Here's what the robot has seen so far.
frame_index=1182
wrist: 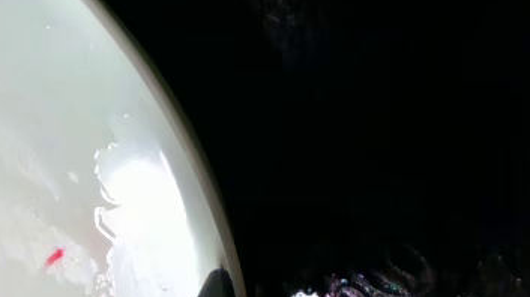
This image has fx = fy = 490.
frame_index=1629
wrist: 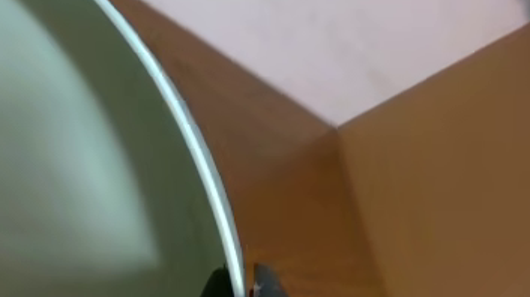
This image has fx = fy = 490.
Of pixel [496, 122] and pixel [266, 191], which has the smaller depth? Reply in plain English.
Pixel [266, 191] is closer.
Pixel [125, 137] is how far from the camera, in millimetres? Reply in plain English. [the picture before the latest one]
I'd estimate 94 mm.
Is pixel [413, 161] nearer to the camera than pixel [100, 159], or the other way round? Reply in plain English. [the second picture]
Pixel [100, 159].
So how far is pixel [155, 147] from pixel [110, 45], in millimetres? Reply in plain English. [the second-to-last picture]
Approximately 21 mm.
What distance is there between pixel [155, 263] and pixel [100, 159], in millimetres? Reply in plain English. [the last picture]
Around 25 mm, point to point.
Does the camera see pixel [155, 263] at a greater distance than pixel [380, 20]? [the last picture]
no
